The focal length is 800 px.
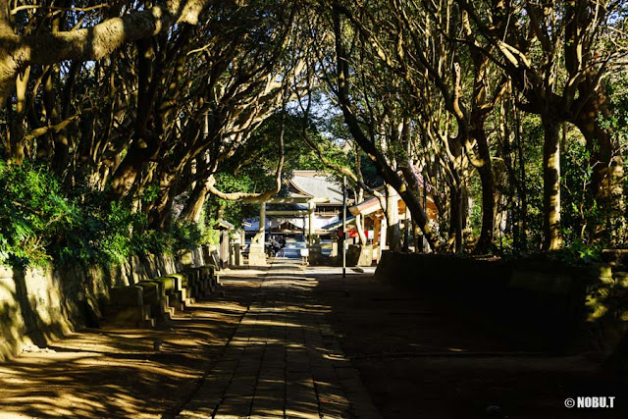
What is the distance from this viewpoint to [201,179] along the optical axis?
25.5m

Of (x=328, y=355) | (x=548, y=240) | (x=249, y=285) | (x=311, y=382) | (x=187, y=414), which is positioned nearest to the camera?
(x=187, y=414)

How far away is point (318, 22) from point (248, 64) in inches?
95.2

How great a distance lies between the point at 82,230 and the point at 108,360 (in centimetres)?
311

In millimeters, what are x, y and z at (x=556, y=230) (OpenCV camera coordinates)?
(3713, 315, 12234)

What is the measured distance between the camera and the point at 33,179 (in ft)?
34.3

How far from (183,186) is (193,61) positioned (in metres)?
5.05

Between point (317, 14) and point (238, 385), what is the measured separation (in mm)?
16815

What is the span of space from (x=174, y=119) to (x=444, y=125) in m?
8.13

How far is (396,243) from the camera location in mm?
32594

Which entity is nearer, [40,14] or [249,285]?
[40,14]

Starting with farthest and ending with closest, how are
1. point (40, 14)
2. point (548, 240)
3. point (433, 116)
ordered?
point (433, 116), point (40, 14), point (548, 240)

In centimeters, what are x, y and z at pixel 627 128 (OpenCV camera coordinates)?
(496, -129, 1266)

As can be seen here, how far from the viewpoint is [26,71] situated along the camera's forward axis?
42.7 feet

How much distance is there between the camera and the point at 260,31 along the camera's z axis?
832 inches

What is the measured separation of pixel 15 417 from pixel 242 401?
1.93 m

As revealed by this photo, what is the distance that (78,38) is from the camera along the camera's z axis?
8828mm

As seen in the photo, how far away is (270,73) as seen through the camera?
23281 millimetres

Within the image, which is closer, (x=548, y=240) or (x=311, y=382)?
(x=311, y=382)

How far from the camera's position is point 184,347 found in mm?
10961

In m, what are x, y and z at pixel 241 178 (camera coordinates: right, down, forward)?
(-3.08, -1.34, 34.22)

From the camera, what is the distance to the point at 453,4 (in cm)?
2044
